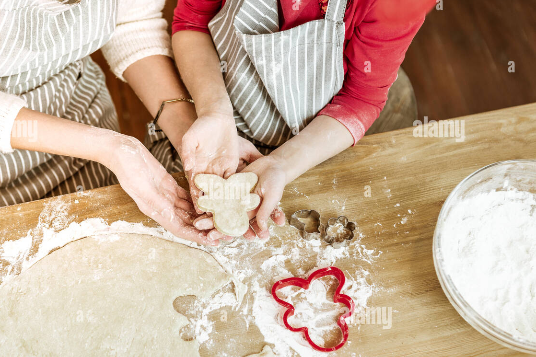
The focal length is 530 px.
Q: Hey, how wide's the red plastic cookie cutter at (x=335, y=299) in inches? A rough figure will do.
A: 3 inches
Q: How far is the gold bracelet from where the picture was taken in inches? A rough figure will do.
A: 26 inches
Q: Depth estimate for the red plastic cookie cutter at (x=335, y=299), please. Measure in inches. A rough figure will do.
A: 20 inches
